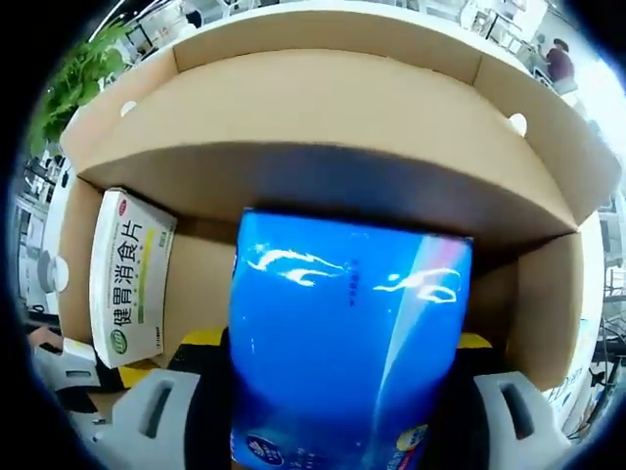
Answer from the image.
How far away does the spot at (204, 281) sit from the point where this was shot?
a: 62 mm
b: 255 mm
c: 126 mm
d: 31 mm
c

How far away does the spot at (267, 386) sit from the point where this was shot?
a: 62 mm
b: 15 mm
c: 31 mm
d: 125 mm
a

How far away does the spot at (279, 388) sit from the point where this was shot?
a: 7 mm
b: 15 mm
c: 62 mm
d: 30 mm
c

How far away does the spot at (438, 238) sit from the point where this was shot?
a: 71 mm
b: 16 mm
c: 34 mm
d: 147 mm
a

